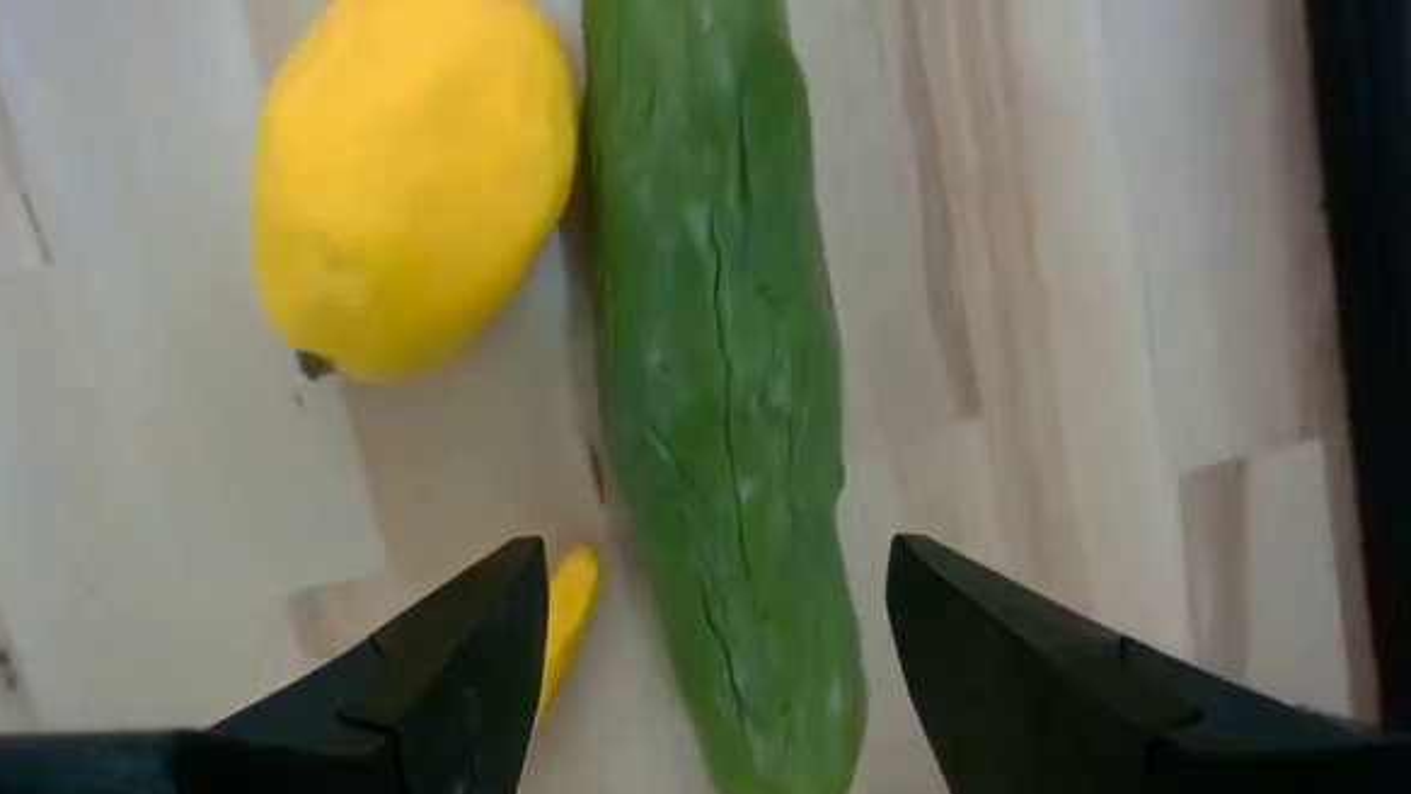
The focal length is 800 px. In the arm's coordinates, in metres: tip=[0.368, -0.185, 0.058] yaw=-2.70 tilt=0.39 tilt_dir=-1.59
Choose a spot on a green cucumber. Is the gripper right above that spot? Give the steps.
Green cucumber: at (724, 415)
Going straight down, the gripper lands at: (677, 545)
Offset right in the picture ≈ 0.006 m
Offset up in the picture ≈ 0.023 m
Picture right, in the arm's axes = (cos(yaw), sin(yaw)) = (cos(-2.70), sin(-2.70)) = (-0.904, -0.427)
Picture up, in the arm's axes = (-sin(yaw), cos(yaw)) = (0.427, -0.904)
Move = offset right × picture right + offset up × picture up = 0.006 × (-0.904, -0.427) + 0.023 × (0.427, -0.904) = (0.004, -0.023) m
Goal = tip + move = (0.368, -0.185) + (0.004, -0.023) = (0.372, -0.208) m
Distance to move = √(0.004² + (-0.023)²) = 0.023 m
Lined up (within 0.02 m)? 0.023 ≥ 0.02, so no
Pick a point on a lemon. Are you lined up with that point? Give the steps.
Lemon: at (417, 180)
Going straight down, the gripper lands at: (677, 545)
Offset right in the picture ≈ -0.042 m
Offset up in the picture ≈ 0.056 m
Picture right, in the arm's axes = (cos(yaw), sin(yaw)) = (cos(-2.70), sin(-2.70)) = (-0.904, -0.427)
Picture up, in the arm's axes = (-sin(yaw), cos(yaw)) = (0.427, -0.904)
Move = offset right × picture right + offset up × picture up = -0.042 × (-0.904, -0.427) + 0.056 × (0.427, -0.904) = (0.062, -0.033) m
Goal = tip + move = (0.368, -0.185) + (0.062, -0.033) = (0.430, -0.218) m
Distance to move = √(0.062² + (-0.033)²) = 0.070 m
Lined up (within 0.02 m)? 0.070 ≥ 0.02, so no
